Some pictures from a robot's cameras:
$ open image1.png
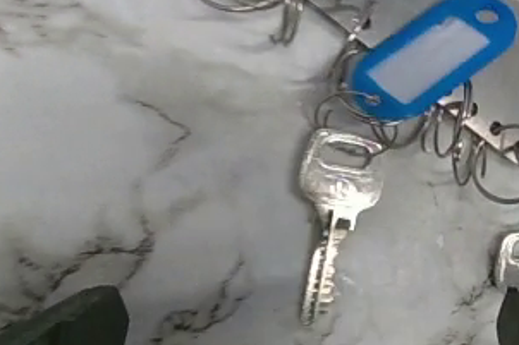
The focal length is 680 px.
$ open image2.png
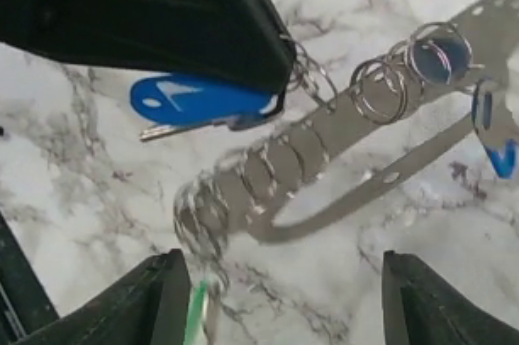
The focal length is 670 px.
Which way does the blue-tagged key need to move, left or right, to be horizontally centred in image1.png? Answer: left
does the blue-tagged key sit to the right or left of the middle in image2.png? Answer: left
